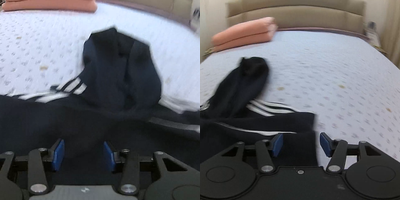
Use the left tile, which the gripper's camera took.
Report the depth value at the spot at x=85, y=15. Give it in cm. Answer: 75.4 cm
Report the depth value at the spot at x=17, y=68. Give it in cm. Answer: 30.9 cm
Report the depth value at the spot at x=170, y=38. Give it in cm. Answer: 78.2 cm
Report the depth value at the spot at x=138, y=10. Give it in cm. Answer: 125.6 cm
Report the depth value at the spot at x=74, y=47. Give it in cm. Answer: 43.6 cm
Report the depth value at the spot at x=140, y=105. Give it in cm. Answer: 28.3 cm
